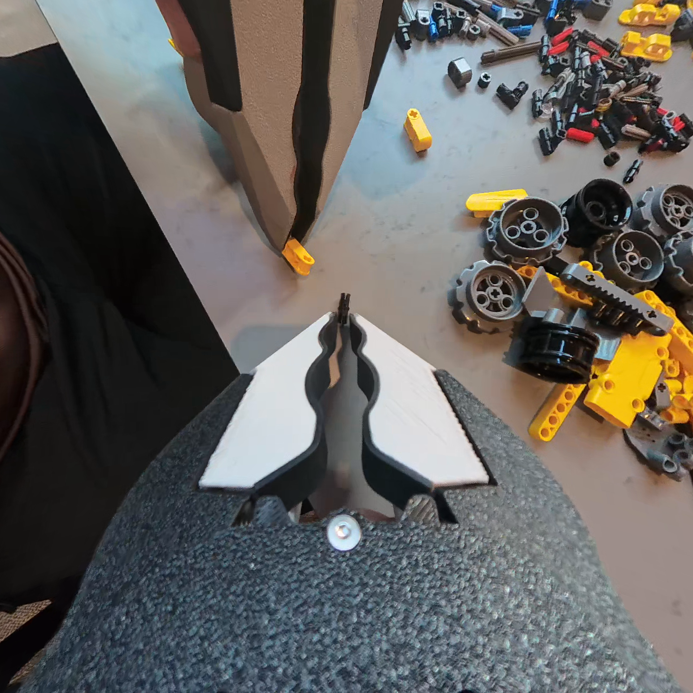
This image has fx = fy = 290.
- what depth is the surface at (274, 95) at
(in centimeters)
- I'd say 9.5 cm.
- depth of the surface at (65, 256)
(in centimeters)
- About 27.4 cm.
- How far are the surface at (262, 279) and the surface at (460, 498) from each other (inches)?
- That's roughly 5.3 in.
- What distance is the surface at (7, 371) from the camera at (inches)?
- Its depth is about 8.0 in.
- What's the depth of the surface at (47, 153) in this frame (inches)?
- It's roughly 10.7 in from the lens.
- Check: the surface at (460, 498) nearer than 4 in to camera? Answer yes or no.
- yes
